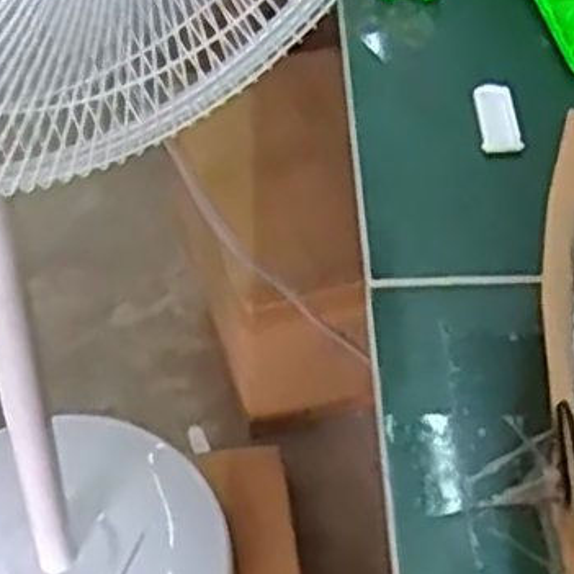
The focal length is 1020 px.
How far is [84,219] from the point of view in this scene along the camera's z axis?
1.568 meters

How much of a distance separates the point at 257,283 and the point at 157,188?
20.30 inches

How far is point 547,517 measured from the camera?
452 millimetres

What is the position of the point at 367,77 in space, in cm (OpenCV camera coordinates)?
(5.0, -13.2, 64.0)

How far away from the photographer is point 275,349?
3.768 ft

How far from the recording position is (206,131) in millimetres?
1201

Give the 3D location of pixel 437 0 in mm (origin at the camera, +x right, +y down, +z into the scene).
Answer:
(100, -191, 679)

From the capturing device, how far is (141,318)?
1.392 metres

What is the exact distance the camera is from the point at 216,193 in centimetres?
121.9

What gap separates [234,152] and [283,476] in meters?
0.387

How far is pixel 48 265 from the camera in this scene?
4.941ft

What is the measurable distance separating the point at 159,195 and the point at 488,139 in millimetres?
1003

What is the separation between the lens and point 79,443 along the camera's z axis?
3.796ft

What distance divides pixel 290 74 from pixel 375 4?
0.489m

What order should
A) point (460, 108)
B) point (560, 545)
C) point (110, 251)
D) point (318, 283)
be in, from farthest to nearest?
1. point (110, 251)
2. point (318, 283)
3. point (460, 108)
4. point (560, 545)

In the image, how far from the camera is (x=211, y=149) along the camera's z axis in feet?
3.959

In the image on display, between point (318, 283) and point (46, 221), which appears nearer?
point (318, 283)

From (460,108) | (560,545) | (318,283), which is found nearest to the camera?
(560,545)

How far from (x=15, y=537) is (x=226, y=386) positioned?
0.347m

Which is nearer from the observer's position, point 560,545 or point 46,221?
point 560,545

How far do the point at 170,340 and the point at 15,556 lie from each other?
1.234 feet

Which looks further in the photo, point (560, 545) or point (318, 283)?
point (318, 283)

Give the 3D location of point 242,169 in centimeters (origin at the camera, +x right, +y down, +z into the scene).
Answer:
(-5.2, -14.0, 120.4)
